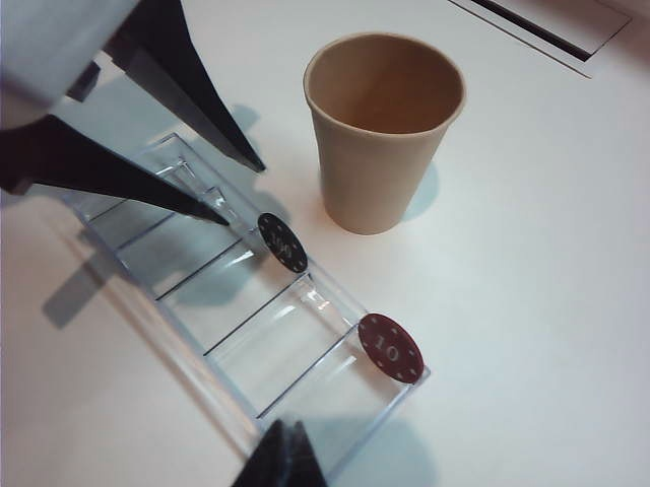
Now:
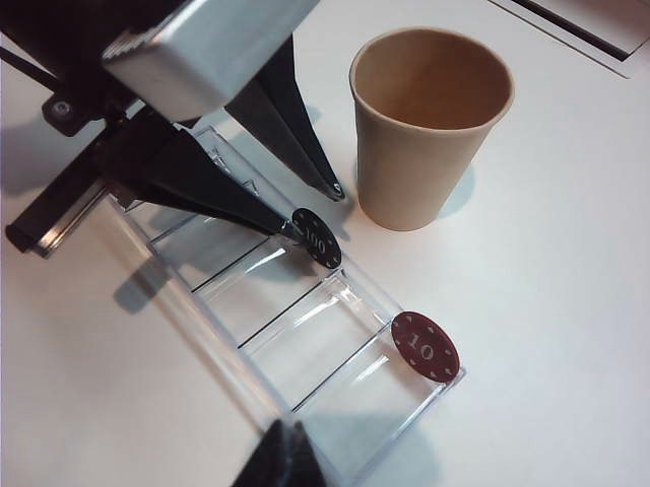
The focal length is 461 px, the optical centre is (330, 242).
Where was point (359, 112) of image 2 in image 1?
[315, 118]
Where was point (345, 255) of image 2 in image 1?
[311, 259]
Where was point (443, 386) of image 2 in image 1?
[409, 386]
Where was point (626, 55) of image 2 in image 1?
[587, 55]
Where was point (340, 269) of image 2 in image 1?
[307, 273]
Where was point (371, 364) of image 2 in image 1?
[339, 366]
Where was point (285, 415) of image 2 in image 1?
[254, 421]
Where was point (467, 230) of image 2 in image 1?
[432, 230]
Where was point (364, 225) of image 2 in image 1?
[330, 230]
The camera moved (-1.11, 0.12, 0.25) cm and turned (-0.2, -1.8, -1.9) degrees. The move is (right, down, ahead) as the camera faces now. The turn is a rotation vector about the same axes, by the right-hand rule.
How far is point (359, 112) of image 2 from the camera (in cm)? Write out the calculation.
In image 1: (315, 118)
Lens distortion: small
Without the rotation = (315, 118) rotated by (0.2, 1.8, 1.9) degrees = (334, 116)
Disparity in x = 334 − 359 = -25 px
Pixels from centre = 334 − 330 = 4 px
Depth = (focal length × move right − pixels from centre × move ahead) / disparity = (461 × (-1.11) − 4 × 0.25) / (-25) = (-511.71 − 1) / (-25) = -512.71 / (-25) = 20.5 cm
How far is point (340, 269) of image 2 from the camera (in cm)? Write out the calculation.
In image 1: (307, 273)
Lens distortion: small
Without the rotation = (307, 273) rotated by (0.2, 1.8, 1.9) degrees = (321, 271)
Disparity in x = 321 − 340 = -19 px
Pixels from centre = 321 − 330 = -9 px
Depth = (focal length × move right − pixels from centre × move ahead) / disparity = (461 × (-1.11) − (-9) × 0.25) / (-19) = (-511.71 − (-2.25)) / (-19) = -509.46 / (-19) = 26.8 cm
